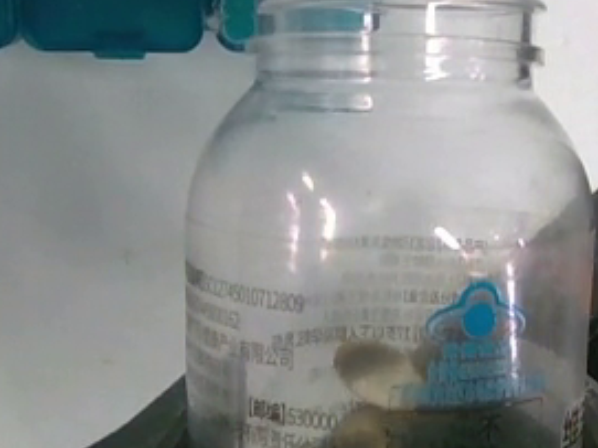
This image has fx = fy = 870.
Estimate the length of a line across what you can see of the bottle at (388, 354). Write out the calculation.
True size ≈ 4.7 cm
Edges: (188, 347), (582, 361)
Size in the image = √((582 - 188)² + (361 - 347)²) = 394 px
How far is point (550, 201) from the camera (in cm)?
9.7
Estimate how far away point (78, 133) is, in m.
0.16
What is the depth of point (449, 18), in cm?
9.3
